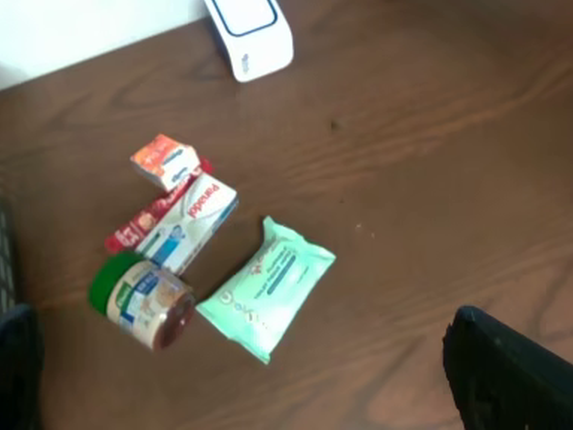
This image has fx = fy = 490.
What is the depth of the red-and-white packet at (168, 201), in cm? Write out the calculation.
Actual span ≈ 15.5 cm
Opposite edges: (109, 252), (211, 165)
Span in pixels = √((211 − 109)² + (252 − 165)²) = 134 px
Depth = focal length × actual span ÷ span in pixels = 490 × 15.5 ÷ 134 = 56.7 cm
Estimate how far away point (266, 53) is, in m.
0.643
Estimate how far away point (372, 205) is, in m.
0.551
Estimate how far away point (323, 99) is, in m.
0.642
